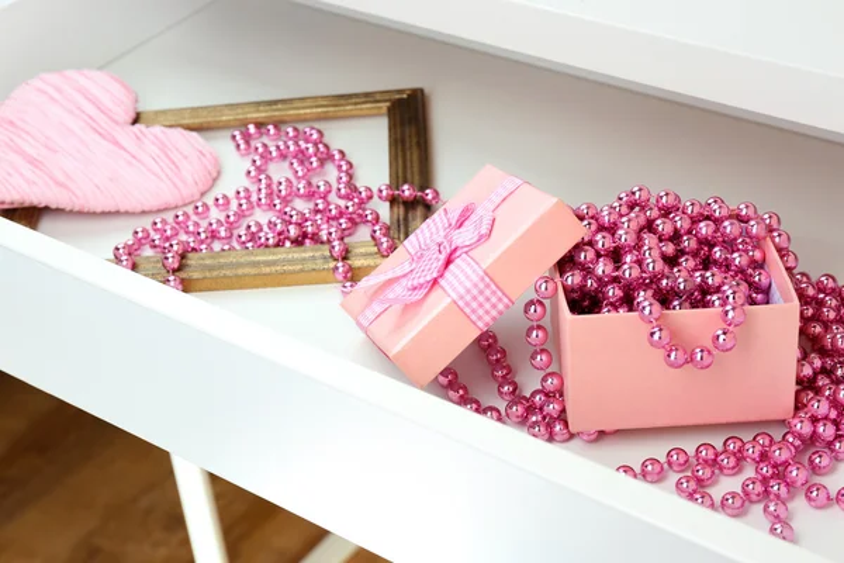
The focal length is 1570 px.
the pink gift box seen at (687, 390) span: 8.5 cm
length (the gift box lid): 8.6 cm
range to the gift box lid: 58.9 cm
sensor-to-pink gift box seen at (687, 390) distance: 57.6 cm
